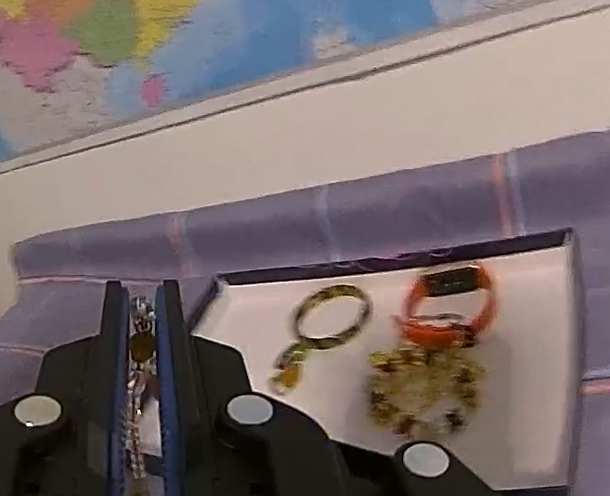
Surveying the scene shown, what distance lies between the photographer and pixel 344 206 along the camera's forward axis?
0.510 meters

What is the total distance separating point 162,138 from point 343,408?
0.334m

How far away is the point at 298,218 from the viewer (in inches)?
20.98

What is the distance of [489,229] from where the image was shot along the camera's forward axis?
464mm

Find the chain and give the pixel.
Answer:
[136, 398]

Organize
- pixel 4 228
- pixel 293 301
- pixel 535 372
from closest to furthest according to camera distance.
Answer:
pixel 535 372, pixel 293 301, pixel 4 228

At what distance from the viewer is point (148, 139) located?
1.845 feet

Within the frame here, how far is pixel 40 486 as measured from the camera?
67mm

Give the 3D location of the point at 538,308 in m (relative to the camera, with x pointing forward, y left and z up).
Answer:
(0.364, -0.161, -0.045)

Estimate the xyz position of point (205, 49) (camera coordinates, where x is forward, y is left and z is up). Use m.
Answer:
(0.474, 0.083, 0.173)

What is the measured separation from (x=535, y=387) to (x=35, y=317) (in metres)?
0.532

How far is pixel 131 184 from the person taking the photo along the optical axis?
614 mm

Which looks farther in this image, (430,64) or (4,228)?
(4,228)

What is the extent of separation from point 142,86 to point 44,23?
0.128 m

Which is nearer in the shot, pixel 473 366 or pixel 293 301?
pixel 473 366

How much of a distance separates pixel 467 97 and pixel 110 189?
411 millimetres

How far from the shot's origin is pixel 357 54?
1.431 ft

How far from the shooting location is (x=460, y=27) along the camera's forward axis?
0.397 m
